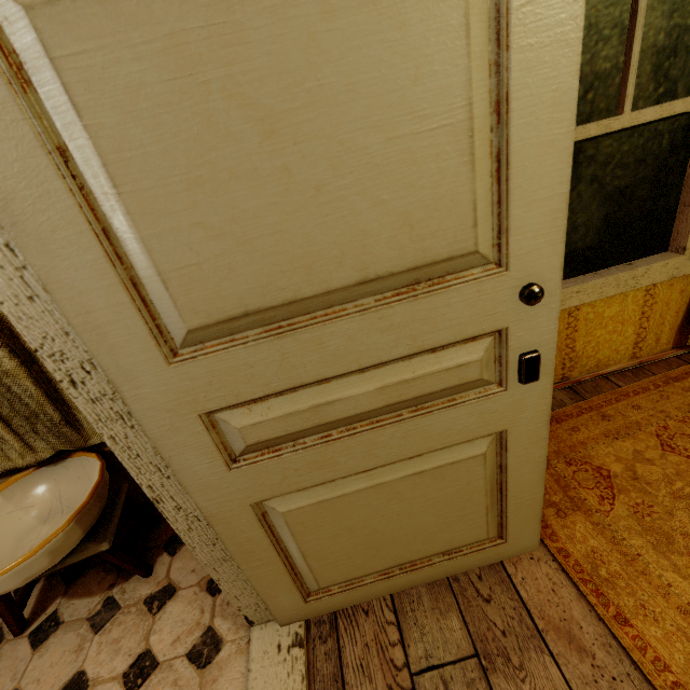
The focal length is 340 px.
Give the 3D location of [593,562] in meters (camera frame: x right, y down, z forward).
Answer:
(0.98, 0.86, 1.37)

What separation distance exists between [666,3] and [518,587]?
8.09ft

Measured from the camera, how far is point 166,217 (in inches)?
26.0

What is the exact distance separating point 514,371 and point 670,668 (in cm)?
109

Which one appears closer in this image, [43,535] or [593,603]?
[593,603]

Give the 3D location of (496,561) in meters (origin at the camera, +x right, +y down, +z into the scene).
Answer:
(0.63, 0.89, 1.43)

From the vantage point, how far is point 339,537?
1.19m

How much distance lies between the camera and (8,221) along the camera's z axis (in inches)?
24.6

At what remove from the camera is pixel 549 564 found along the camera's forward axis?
141 centimetres

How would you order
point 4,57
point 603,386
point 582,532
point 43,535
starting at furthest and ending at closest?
point 603,386, point 43,535, point 582,532, point 4,57

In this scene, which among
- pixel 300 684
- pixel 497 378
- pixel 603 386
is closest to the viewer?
pixel 497 378

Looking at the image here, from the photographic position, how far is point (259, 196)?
67 centimetres

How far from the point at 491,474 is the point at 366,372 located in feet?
2.08

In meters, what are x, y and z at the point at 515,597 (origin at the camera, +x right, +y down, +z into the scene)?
(0.66, 0.98, 1.34)

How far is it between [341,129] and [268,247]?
10.2 inches

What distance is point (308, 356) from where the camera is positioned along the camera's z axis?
33.4 inches

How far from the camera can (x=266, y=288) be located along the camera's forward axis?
0.75 m

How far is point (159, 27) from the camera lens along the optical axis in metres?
0.54

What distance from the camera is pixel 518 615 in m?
1.29

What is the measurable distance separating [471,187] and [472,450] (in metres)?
0.78

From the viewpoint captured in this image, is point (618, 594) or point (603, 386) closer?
point (618, 594)

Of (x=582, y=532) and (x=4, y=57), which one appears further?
(x=582, y=532)

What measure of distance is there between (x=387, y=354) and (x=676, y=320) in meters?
2.29
